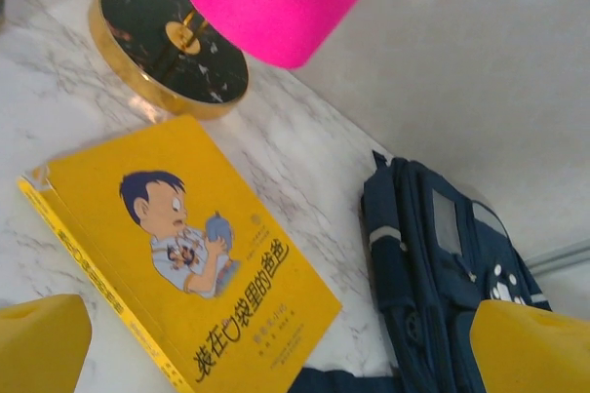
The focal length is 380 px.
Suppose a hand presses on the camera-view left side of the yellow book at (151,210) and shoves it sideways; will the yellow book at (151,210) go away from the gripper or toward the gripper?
toward the gripper

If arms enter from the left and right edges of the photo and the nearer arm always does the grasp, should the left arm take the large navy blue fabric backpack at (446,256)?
no

